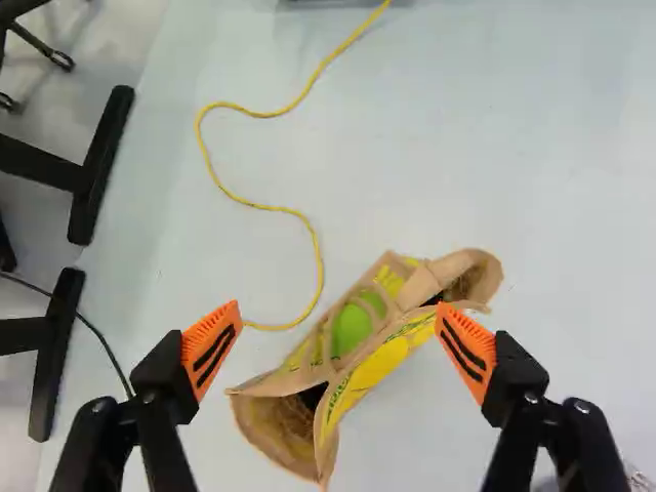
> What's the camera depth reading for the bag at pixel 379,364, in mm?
Around 516 millimeters
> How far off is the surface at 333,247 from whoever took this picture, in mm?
Around 702 millimeters
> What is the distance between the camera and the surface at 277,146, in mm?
Around 759 millimeters
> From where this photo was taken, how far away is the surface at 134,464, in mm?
Around 729 millimeters
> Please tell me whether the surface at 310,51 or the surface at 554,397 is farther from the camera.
The surface at 310,51
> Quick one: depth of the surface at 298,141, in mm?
Around 748 millimeters
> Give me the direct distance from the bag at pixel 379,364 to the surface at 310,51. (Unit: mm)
Around 931 millimeters
